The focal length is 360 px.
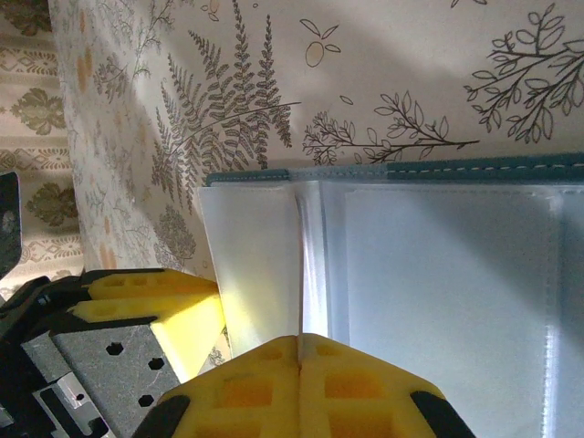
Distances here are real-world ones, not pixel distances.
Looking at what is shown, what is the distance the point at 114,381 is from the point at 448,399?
0.123 meters

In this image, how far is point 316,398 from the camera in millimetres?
62

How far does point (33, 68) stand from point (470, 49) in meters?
0.642

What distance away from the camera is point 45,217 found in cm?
55.0

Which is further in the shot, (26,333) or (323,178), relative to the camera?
(26,333)

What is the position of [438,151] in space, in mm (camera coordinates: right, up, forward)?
(36, 17, 89)

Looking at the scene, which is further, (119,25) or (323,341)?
(119,25)

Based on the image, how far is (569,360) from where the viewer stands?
7.2 cm

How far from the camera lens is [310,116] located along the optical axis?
0.121 m

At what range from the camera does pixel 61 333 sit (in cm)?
13.1

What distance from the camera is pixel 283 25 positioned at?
0.126 metres

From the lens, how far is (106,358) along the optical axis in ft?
0.450

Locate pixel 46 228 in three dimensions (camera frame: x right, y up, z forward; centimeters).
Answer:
(-38.9, -1.5, 55.2)

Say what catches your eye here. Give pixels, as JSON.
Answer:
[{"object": "thin clear sleeve", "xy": [310, 246]}]

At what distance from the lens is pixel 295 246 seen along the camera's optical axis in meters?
0.128

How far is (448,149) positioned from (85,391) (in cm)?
16.0

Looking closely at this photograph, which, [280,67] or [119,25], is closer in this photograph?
[280,67]

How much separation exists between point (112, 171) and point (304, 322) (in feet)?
0.908
